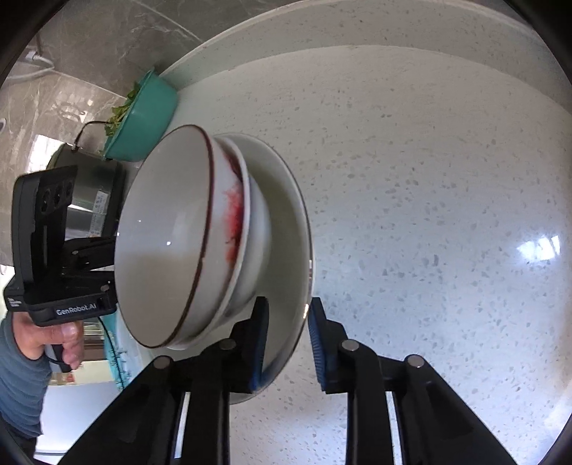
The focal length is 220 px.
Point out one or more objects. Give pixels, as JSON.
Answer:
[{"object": "steel pot", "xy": [89, 200]}, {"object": "white plate", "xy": [286, 229]}, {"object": "red-patterned bowl", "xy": [235, 214]}]

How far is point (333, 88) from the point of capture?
0.152 meters

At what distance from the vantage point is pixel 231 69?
23.7cm

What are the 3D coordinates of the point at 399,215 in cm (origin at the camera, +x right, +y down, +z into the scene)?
(6.8, -2.0, 12.0)

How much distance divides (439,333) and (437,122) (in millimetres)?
138

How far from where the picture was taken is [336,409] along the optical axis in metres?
0.121

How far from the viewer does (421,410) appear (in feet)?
0.136

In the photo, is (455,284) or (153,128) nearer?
(455,284)

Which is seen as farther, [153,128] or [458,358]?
[153,128]

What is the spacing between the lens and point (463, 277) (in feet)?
0.312

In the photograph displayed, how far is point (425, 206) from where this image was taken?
0.366 ft

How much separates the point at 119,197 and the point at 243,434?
0.493 meters

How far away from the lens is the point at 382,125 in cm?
12.9

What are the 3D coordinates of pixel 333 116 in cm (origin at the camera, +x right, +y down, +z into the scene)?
(3.7, -10.4, 14.9)

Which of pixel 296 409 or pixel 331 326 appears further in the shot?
pixel 296 409

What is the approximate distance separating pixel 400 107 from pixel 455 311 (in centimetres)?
14.4

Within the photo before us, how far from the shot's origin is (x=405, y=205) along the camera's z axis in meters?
0.118

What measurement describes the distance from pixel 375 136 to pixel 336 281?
10.4 centimetres
